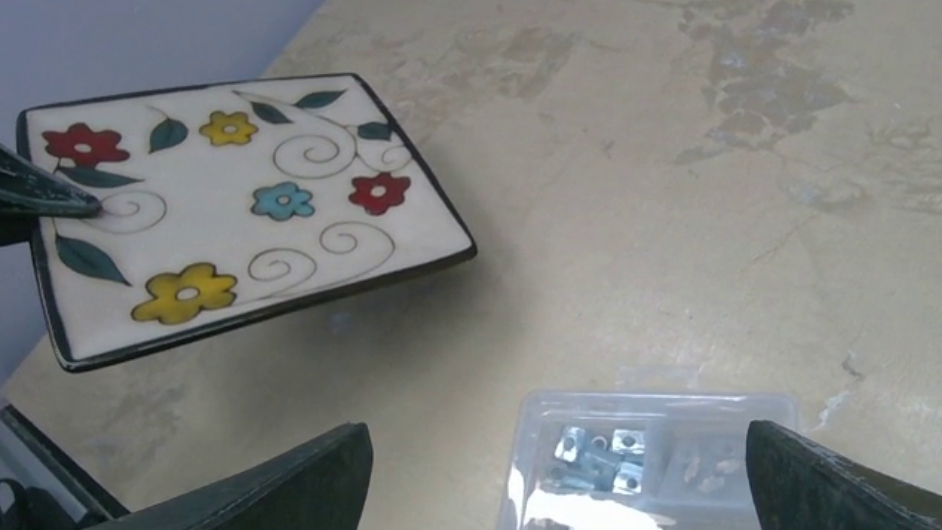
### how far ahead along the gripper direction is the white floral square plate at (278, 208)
22.5 cm

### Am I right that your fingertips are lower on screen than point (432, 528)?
no

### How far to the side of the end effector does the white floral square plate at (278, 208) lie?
16.4 cm left

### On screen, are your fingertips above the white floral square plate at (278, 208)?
no

